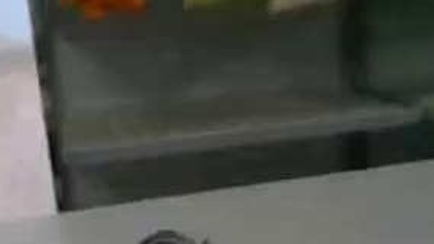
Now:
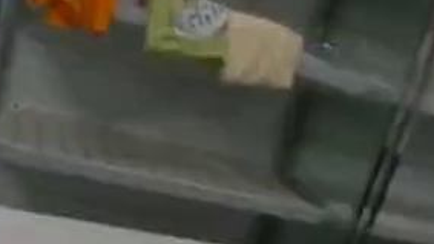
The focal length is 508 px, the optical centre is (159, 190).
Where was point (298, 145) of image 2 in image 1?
[365, 51]
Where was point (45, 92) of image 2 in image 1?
[99, 88]
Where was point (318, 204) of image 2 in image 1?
[408, 104]
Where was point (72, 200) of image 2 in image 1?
[158, 182]
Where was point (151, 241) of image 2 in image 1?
[276, 191]
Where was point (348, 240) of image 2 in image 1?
out of view
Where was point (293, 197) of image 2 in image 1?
[379, 105]
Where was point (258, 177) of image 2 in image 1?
[335, 98]
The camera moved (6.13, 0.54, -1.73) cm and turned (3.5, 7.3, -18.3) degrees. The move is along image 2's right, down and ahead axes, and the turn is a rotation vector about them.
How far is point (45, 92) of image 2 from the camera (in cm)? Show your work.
In image 1: (99, 88)
Lens distortion: small
Corrected for the turn = (99, 88) rotated by (-3.5, -7.3, 18.3) degrees = (65, 94)
Shift in x = 65 - 45 = 20 px
Pixels from centre = 65 - 159 = -94 px
Depth = (focal length × move right - pixels from centre × move ahead) / shift = (508 × 6.13 - (-94) × (-1.73)) / 20 = (3114.04 - 162.62) / 20 = 2951.42 / 20 = 147.6 cm
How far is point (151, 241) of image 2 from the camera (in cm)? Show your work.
In image 1: (276, 191)
Lens distortion: small
Corrected for the turn = (276, 191) rotated by (-3.5, -7.3, 18.3) degrees = (200, 247)
Shift in x = 200 - 151 = 49 px
Pixels from centre = 200 - 159 = 41 px
Depth = (focal length × move right - pixels from centre × move ahead) / shift = (508 × 6.13 - 41 × (-1.73)) / 49 = (3114.04 - (-70.93)) / 49 = 3184.97 / 49 = 65.0 cm
